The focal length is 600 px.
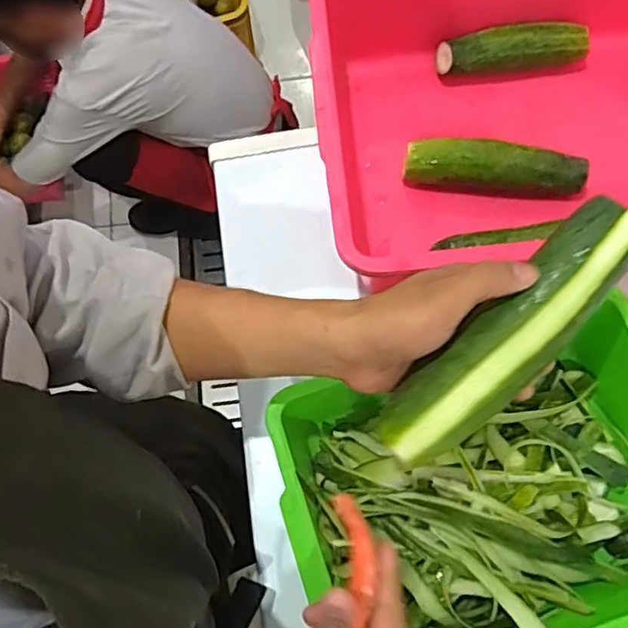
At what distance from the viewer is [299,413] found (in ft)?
1.714

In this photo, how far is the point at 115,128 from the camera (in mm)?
1189

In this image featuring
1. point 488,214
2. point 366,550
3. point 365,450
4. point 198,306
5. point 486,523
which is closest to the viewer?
point 366,550

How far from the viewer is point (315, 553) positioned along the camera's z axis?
0.420 m

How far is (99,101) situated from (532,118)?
82.9 centimetres

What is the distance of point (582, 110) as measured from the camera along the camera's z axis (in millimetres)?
612

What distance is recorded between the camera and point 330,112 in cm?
48.9

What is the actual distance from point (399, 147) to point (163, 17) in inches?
31.98

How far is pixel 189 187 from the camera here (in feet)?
4.441

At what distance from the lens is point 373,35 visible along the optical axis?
0.619m

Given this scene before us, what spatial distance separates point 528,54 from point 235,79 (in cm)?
78.3

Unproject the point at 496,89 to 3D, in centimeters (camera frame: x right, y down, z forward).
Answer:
(19.1, -23.2, 62.9)

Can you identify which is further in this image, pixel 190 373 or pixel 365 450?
pixel 365 450

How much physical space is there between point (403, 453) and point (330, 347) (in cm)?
8.1

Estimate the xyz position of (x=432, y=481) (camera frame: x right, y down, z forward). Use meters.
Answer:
(0.093, 0.131, 0.457)

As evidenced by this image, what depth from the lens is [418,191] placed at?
1.997 feet

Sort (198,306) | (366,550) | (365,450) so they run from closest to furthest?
(366,550) < (198,306) < (365,450)

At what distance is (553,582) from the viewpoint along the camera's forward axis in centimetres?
44.4

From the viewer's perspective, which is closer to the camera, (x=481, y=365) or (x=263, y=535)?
(x=481, y=365)

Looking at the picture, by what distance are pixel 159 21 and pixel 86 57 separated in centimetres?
17.7

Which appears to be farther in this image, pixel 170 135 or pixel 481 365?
pixel 170 135

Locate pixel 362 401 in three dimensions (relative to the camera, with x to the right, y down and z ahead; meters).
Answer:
(0.043, 0.078, 0.521)

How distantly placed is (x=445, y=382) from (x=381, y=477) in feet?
0.513
